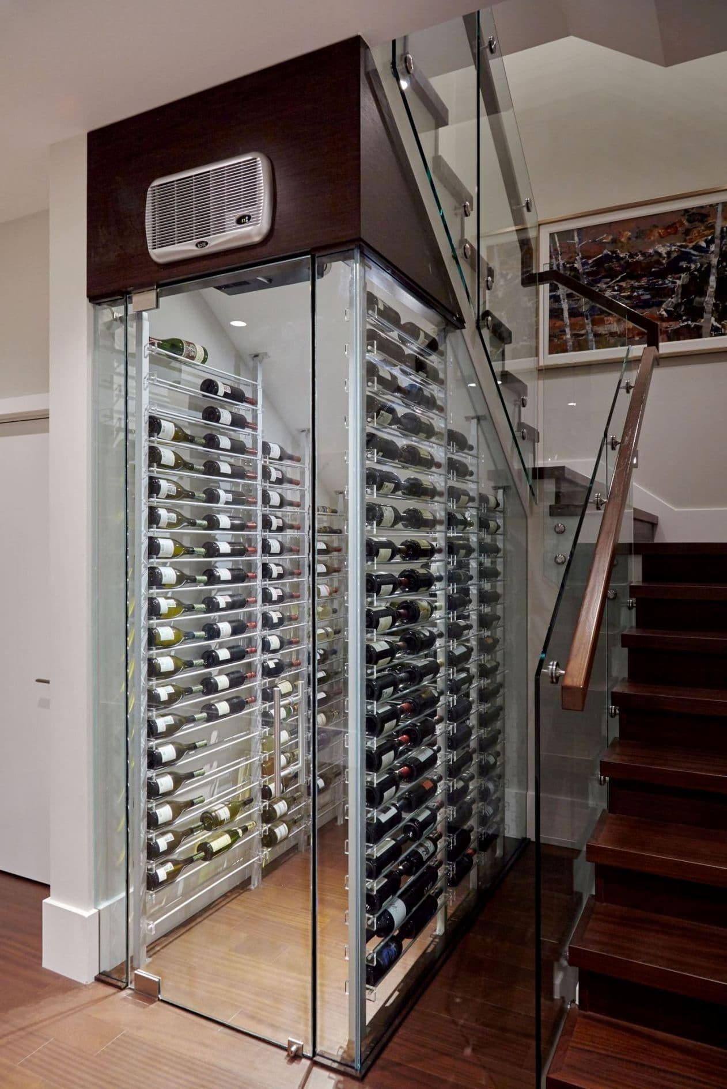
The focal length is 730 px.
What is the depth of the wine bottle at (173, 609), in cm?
240.4
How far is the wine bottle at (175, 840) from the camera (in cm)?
239.6
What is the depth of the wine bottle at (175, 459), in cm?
237.1
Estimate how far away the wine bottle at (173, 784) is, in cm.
239.3
